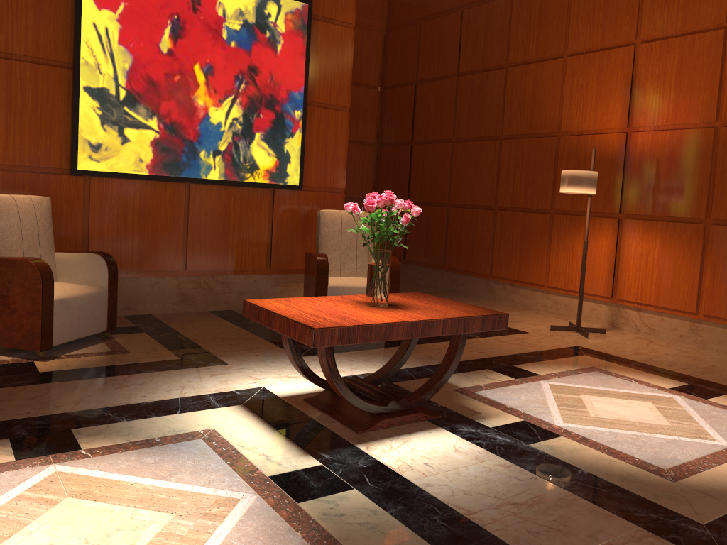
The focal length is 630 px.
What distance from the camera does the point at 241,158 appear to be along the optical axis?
5.54 metres

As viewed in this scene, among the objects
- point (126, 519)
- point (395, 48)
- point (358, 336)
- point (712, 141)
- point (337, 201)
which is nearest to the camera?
point (126, 519)

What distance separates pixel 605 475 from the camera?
2603 millimetres

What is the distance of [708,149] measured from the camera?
5.23 metres

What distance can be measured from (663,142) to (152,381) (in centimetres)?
466

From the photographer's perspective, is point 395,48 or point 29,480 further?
point 395,48

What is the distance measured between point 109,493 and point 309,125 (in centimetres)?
428

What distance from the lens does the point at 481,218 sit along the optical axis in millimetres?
7379

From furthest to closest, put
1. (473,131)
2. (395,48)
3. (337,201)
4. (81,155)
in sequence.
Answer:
1. (395,48)
2. (473,131)
3. (337,201)
4. (81,155)

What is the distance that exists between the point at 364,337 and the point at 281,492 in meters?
0.74

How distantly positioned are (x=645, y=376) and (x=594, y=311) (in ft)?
6.45

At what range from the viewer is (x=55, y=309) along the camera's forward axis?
12.7 feet

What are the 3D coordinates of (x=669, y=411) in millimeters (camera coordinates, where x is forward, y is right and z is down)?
(3515, 1712, 920)

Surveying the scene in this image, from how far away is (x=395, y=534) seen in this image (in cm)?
205

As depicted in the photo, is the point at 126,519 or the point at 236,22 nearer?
the point at 126,519

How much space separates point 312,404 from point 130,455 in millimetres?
988

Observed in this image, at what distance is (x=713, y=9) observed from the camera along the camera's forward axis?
521 centimetres

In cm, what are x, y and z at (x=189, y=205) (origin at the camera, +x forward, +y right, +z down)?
(538, -149, -36)

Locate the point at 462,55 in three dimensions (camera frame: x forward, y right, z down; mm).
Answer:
(7664, 1206, -2336)

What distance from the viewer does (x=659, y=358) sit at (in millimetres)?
4847

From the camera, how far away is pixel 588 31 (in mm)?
6194

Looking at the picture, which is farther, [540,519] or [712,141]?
[712,141]

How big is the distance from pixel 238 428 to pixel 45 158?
118 inches
